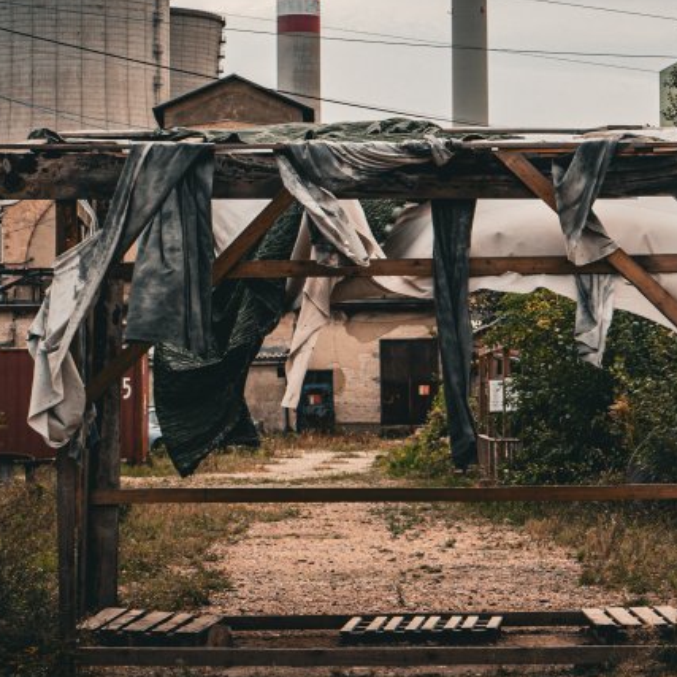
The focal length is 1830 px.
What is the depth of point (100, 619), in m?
10.91
